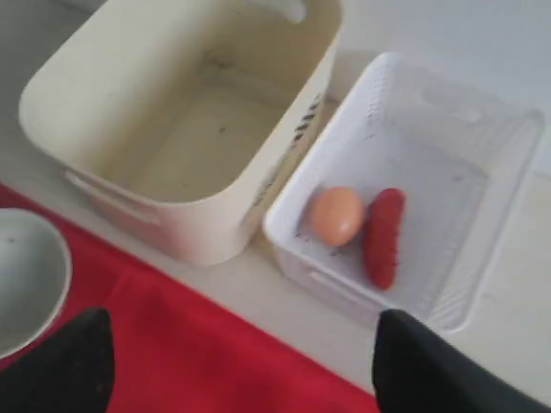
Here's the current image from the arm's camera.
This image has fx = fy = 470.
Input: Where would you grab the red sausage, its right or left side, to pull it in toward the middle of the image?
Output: Left
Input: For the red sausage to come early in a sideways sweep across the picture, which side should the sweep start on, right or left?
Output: Right
